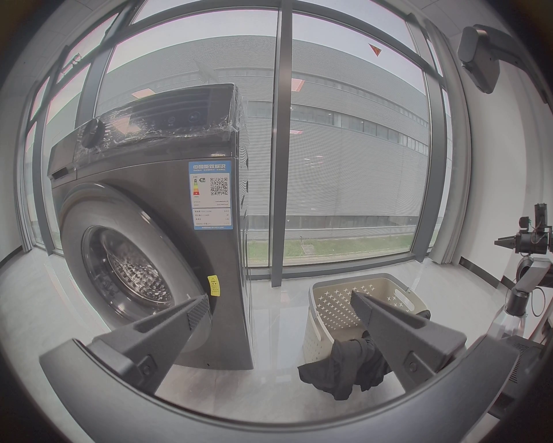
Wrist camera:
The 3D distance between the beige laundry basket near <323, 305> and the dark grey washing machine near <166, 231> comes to 0.558 m.
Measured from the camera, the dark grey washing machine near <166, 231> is 0.201 m away.
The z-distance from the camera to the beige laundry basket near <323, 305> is 0.511 m.
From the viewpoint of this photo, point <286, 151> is 0.679 m away.
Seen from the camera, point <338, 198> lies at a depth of 0.951 m.
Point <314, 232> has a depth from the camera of 1.006 m.
